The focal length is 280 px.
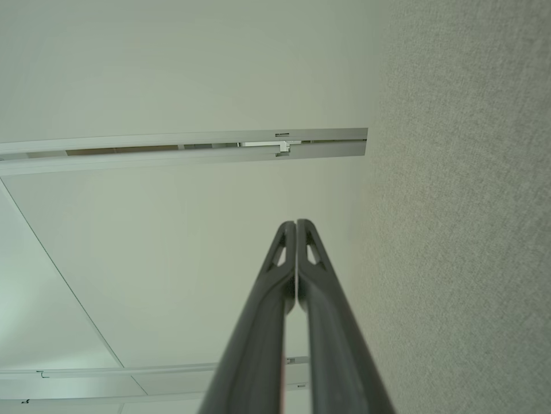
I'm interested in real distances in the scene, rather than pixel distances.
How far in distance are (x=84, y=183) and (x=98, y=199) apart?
0.053 m

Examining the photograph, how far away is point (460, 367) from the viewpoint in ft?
0.658

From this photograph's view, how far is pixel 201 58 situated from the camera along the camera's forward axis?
613mm

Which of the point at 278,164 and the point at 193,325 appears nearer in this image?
the point at 278,164

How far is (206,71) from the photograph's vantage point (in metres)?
0.626

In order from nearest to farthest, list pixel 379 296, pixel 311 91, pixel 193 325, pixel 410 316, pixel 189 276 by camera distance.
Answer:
pixel 410 316
pixel 379 296
pixel 311 91
pixel 189 276
pixel 193 325

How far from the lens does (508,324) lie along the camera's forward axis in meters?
0.157

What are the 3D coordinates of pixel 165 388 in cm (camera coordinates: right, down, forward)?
(-49.0, 80.7, 125.7)

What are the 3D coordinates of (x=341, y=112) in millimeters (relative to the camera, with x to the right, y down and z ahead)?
(162, -233, 689)

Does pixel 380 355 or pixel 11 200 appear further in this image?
pixel 11 200

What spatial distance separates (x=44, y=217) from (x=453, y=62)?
96.9cm

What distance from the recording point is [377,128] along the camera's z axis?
35.6 cm

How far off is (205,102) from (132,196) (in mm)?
323

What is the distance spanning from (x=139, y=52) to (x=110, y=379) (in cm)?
128.5

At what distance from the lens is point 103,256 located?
0.863m

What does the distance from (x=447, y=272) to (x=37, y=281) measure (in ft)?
3.714

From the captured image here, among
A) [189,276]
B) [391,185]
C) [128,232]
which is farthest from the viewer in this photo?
[189,276]

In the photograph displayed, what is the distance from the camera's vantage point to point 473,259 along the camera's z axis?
0.184 meters

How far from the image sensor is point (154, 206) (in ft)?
2.577

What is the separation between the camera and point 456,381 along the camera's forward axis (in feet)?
0.675

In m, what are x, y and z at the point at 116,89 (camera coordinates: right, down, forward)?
(-0.353, -0.260, 0.632)

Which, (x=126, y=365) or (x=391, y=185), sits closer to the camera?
(x=391, y=185)

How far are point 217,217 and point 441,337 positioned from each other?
67.3 cm
